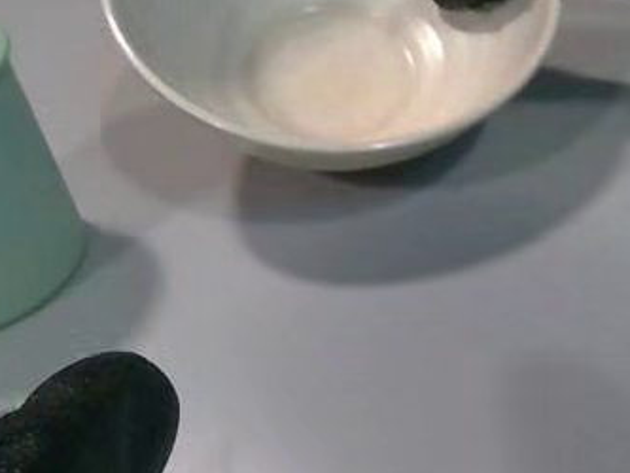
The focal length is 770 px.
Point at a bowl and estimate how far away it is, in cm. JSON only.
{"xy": [269, 4], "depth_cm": 33.1}
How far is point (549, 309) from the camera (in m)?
0.235
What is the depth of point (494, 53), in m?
0.290
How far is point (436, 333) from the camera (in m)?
0.234
